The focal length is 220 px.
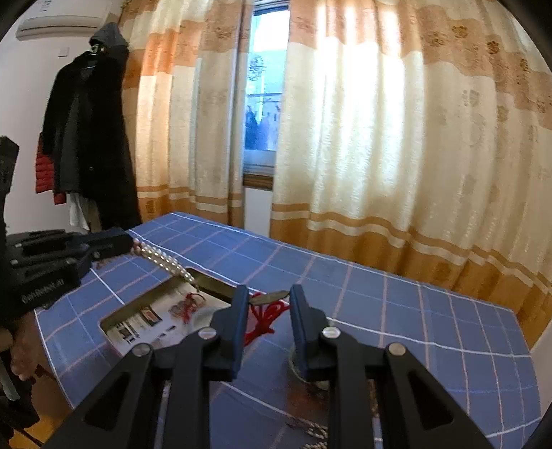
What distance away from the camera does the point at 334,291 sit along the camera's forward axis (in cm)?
40.4

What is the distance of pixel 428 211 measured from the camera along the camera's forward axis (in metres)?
0.661

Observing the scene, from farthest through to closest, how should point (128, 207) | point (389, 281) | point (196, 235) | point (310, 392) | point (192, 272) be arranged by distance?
1. point (128, 207)
2. point (196, 235)
3. point (389, 281)
4. point (192, 272)
5. point (310, 392)

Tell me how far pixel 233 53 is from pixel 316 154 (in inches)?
22.37

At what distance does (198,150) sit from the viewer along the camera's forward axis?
87.3cm

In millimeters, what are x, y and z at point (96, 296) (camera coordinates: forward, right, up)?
(294, -337, -131)

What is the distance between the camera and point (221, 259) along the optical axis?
0.474 m

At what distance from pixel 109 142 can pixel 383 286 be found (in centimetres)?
122.8

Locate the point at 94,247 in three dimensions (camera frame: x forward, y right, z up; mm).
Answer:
(122, -134, -15)

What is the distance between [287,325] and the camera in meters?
0.317

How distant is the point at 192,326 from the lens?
27.7 cm

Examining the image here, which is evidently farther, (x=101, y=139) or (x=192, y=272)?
(x=101, y=139)

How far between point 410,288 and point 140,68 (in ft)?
5.835

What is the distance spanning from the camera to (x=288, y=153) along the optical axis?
0.801 m

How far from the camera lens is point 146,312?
0.285m

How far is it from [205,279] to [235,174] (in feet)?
2.209

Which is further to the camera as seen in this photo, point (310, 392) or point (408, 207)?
point (408, 207)

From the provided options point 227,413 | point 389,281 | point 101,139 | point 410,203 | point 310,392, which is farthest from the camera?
point 101,139

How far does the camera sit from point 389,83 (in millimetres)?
590

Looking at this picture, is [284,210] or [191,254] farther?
[284,210]

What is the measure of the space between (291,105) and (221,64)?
0.366 metres

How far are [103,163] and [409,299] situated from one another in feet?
4.154

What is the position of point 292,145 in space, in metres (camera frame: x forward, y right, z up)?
(0.793, 0.063, 0.298)
